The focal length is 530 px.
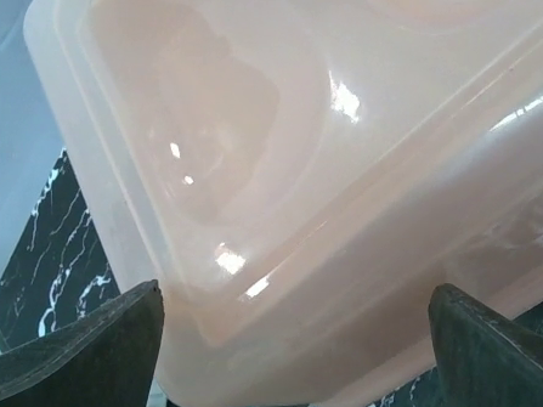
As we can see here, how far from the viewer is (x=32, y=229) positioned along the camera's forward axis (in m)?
0.616

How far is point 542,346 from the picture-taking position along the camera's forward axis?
0.091 metres

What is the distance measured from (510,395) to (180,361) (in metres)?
0.099

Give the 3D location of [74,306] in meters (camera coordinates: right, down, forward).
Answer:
(-0.198, 0.104, 0.538)

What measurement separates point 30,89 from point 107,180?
443 millimetres

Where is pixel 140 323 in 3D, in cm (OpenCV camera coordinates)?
(-3.1, 2.9, 12.6)

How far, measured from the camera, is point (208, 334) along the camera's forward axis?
15.3cm

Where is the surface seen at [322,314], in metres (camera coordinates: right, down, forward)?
(0.014, 0.030, 0.142)

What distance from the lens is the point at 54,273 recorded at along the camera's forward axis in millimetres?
571

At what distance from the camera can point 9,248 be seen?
640 mm

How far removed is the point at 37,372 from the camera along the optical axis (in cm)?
8.5

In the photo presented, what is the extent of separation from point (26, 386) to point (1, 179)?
1.973 feet

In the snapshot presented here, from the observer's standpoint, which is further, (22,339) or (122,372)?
(22,339)

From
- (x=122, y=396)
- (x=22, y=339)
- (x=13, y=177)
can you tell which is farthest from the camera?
(x=13, y=177)

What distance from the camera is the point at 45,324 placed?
0.562 metres

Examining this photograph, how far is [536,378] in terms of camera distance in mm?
78

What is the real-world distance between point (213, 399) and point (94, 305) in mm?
397

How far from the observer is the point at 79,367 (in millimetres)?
93

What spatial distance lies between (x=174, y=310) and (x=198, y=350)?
1.6cm

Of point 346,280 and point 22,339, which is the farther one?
point 22,339

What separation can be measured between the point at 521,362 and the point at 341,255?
5.5cm

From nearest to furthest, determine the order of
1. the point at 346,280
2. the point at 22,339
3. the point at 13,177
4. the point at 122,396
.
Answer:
the point at 122,396 < the point at 346,280 < the point at 22,339 < the point at 13,177
